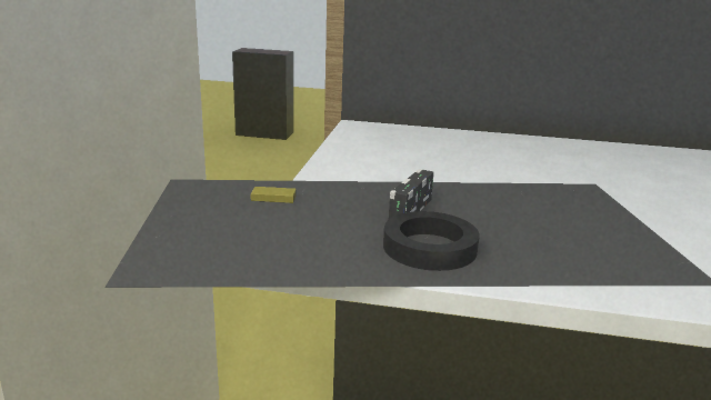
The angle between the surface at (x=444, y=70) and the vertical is 0 degrees.
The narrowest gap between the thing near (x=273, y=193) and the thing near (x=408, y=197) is 142 millimeters.
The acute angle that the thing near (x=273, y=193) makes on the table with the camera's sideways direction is 3 degrees.
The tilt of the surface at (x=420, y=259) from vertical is 0 degrees.
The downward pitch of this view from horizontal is 22 degrees.
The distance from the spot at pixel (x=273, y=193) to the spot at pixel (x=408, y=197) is 195 millimeters.
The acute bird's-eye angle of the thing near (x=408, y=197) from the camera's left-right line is 64 degrees.
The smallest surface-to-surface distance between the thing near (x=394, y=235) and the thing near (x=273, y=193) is 160 millimeters.
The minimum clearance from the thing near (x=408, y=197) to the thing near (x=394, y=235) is 8 millimeters.
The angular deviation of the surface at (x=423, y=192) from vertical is 0 degrees.
